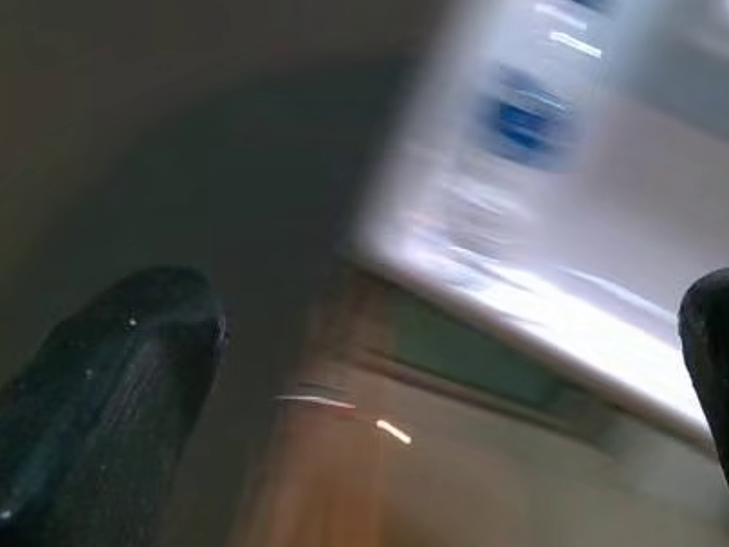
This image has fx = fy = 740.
Q: Of the spot at (192, 419) and the spot at (92, 509), which has the smaller depth?
A: the spot at (92, 509)
Q: Say whether the spot at (15, 464) sits closer to the lens than the spot at (157, 466) does.
A: yes
Q: Give me the depth of the spot at (175, 295).
A: 8.5 centimeters
Q: How far is the spot at (175, 295) away from the spot at (15, 464)?
A: 2.8 centimeters
Q: how far away is the spot at (719, 300) from the camera in this shot
A: 9.0 centimeters
